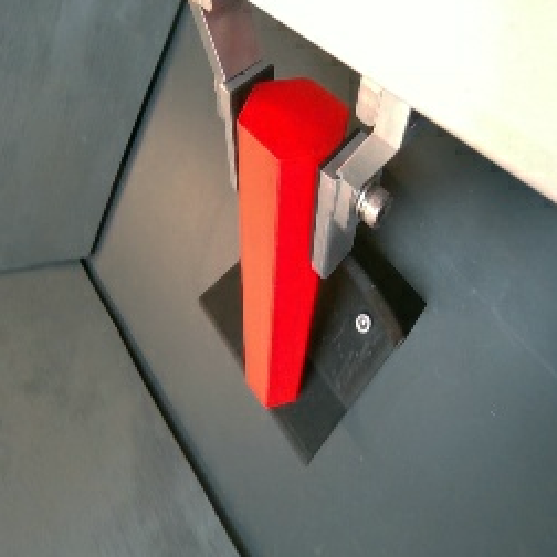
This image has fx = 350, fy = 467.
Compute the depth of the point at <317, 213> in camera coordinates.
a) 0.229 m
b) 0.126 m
b) 0.126 m
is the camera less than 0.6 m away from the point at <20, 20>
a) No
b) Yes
b) Yes
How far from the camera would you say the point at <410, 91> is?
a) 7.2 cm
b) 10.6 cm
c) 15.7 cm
a) 7.2 cm
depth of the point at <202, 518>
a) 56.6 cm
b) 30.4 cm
b) 30.4 cm
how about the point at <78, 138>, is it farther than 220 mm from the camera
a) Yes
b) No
a) Yes
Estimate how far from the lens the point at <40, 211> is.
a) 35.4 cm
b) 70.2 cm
a) 35.4 cm
